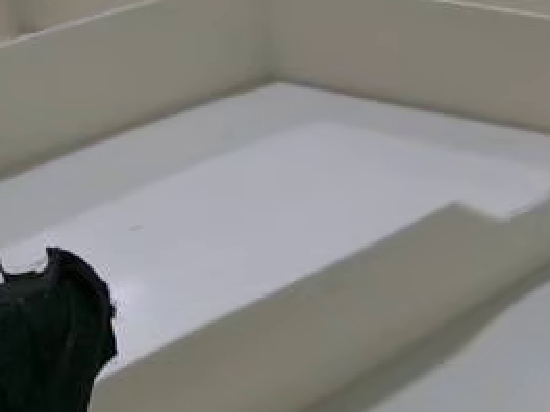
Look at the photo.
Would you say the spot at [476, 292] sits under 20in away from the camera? yes
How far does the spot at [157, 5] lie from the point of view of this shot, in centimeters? 24.8cm
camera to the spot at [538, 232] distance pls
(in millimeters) 185mm
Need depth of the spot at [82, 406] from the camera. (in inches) 3.8in
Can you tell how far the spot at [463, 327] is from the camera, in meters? 0.177m
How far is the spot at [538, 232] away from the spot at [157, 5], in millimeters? 128mm
